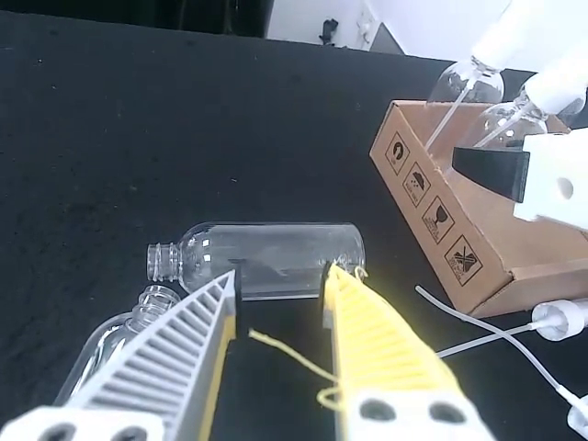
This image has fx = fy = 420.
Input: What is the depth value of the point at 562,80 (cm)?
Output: 21.8
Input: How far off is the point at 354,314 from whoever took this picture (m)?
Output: 0.110
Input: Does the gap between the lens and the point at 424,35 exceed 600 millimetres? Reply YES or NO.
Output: YES
